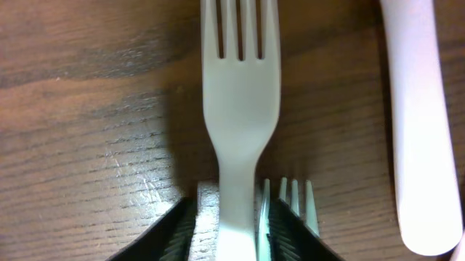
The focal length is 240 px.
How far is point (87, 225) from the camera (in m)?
0.103
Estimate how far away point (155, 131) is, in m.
0.089
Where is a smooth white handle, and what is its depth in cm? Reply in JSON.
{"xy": [418, 130], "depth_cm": 8.4}
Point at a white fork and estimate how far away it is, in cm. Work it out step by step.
Position in the image: (240, 109)
Opposite edges: (207, 130), (273, 129)
Apparent span = sqrt((273 - 207)^2 + (130 - 129)^2) = 66 px
True span: about 2.3 cm
Depth = focal length * true span / apparent span = 240 * 2.3 / 66 = 8.4 cm
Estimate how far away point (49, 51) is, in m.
0.081
